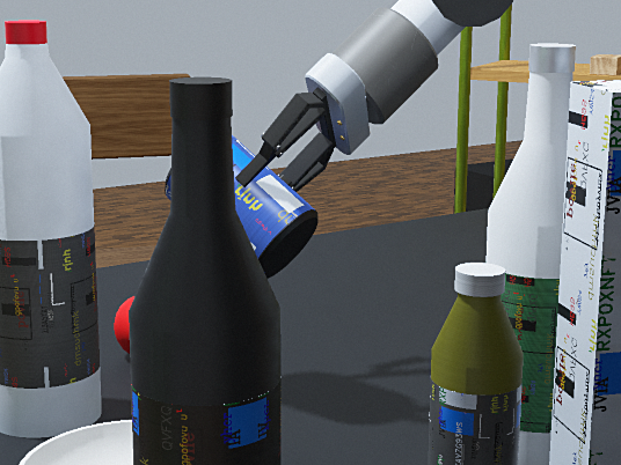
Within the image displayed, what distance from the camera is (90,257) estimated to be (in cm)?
86.4

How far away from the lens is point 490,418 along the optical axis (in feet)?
2.235

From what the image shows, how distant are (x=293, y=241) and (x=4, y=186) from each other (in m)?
0.228

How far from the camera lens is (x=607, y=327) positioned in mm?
702

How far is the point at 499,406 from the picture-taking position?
68.1 centimetres

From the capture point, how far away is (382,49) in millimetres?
906

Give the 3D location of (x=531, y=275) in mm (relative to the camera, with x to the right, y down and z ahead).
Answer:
(147, 29, 756)

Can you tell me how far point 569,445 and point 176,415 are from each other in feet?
1.034

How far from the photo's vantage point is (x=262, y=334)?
21.52 inches

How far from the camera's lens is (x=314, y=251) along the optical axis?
4.602 ft

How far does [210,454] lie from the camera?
0.546 metres

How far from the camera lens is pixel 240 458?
1.811 feet

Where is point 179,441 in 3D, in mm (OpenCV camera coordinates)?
(-63, 101, 546)

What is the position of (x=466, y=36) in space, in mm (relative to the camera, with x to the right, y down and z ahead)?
(241, -304, 1748)
